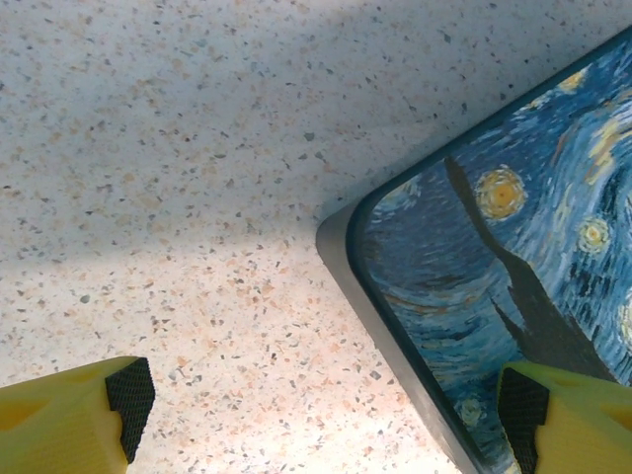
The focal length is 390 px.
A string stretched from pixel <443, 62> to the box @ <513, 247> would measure 11.1 cm.
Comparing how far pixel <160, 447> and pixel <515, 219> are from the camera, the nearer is pixel <515, 219>.
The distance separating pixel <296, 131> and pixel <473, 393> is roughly 11.6 cm.
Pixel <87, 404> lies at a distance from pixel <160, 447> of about 9.9 cm.
